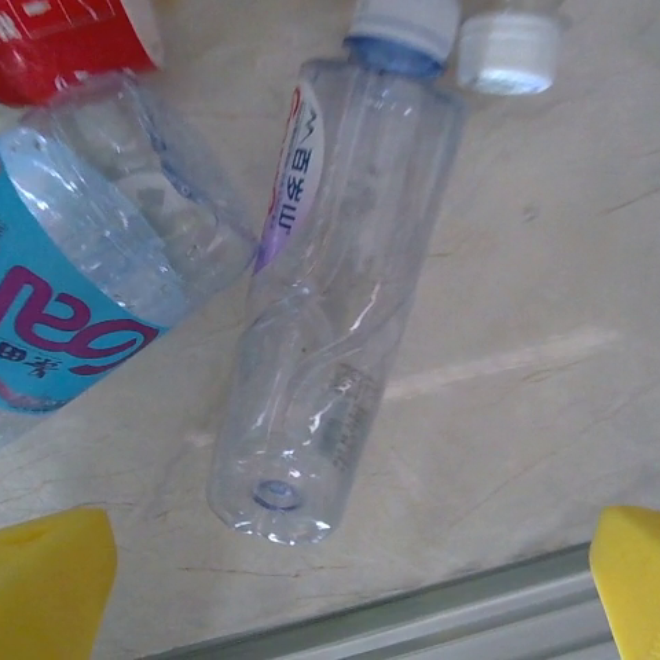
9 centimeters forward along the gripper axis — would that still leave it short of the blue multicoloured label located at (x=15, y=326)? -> No.
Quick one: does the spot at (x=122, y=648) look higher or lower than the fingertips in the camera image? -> In the camera image, the spot at (x=122, y=648) appears lower than the fingertips.
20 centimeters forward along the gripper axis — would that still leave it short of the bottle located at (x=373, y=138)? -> No.
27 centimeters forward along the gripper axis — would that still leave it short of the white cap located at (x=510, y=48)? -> No.
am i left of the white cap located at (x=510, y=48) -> Yes.
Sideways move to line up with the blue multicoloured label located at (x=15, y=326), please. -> Close to 8.5 centimeters left.
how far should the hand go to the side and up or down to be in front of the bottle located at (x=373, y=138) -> 0.7 centimeters right and 5.4 centimeters up.
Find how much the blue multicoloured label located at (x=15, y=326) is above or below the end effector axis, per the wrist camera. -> Move 1.4 centimeters up.
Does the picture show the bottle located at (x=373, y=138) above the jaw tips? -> Yes.
